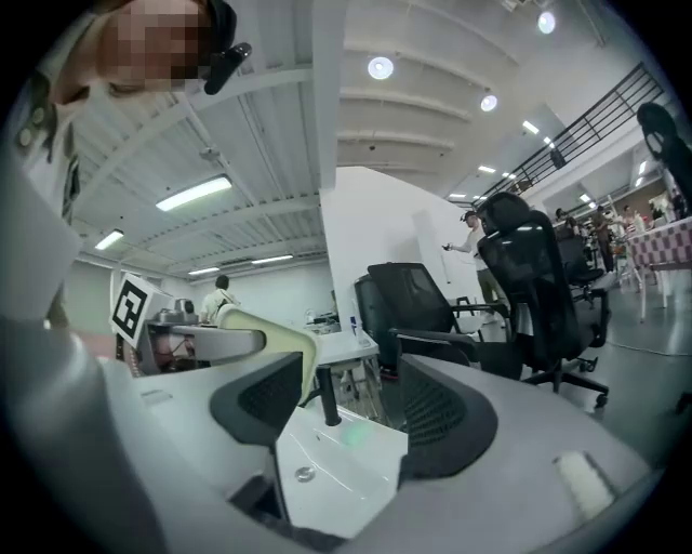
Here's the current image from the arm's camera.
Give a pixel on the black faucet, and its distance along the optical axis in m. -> (324,392), 0.37 metres
